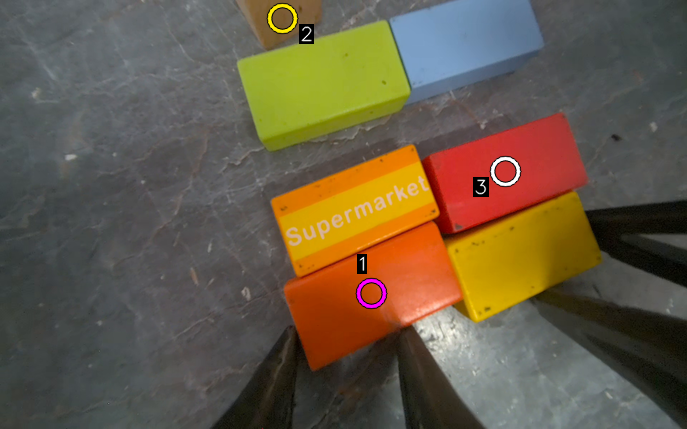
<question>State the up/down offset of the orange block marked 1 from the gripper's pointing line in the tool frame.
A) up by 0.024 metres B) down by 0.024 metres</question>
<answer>A)</answer>
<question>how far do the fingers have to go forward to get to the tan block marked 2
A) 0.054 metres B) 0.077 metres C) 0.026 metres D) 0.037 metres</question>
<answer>A)</answer>
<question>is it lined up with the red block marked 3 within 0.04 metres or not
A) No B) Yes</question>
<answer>A)</answer>
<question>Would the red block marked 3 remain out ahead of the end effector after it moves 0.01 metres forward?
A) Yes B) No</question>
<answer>A)</answer>
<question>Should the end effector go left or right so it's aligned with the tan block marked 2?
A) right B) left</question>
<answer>B)</answer>
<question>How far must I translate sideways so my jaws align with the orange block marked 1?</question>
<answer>right by 0.009 metres</answer>
